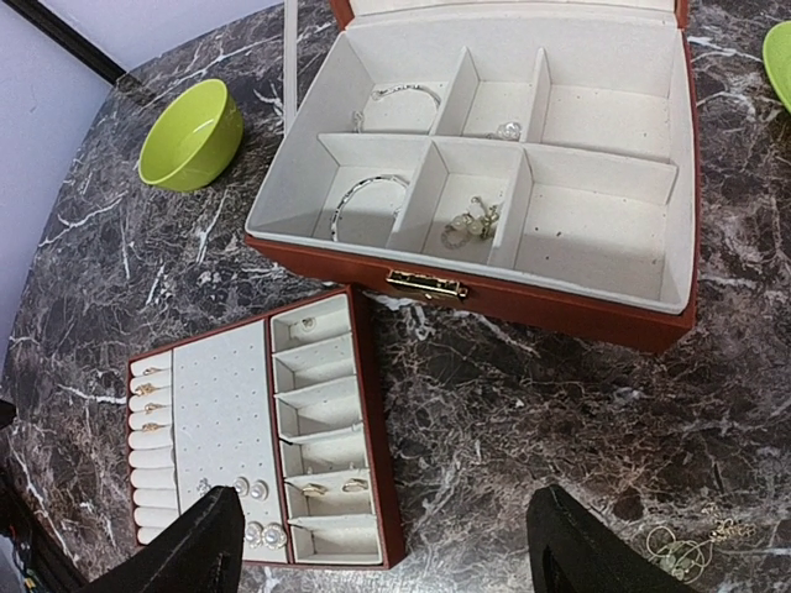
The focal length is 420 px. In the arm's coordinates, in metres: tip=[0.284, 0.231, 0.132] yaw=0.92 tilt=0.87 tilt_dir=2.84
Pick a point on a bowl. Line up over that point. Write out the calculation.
Bowl: at (179, 169)
Where the gripper would land: (476, 475)
Offset right in the image ≈ -0.206 m
Offset up in the image ≈ 0.216 m
Image right, in the arm's axes = (cos(yaw), sin(yaw)) = (cos(0.92), sin(0.92)) = (0.606, 0.796)
Image up, in the arm's axes = (-sin(yaw), cos(yaw)) = (-0.796, 0.606)
Move = offset right * image right + offset up * image up = -0.206 * (0.606, 0.796) + 0.216 * (-0.796, 0.606) = (-0.297, -0.033) m
New position = tip + move = (0.284, 0.231) + (-0.297, -0.033) = (-0.013, 0.198) m
Distance to move = sqrt((-0.297)^2 + (-0.033)^2) = 0.299 m
Lined up already (within 0.02 m)? 0.299 >= 0.02, so no
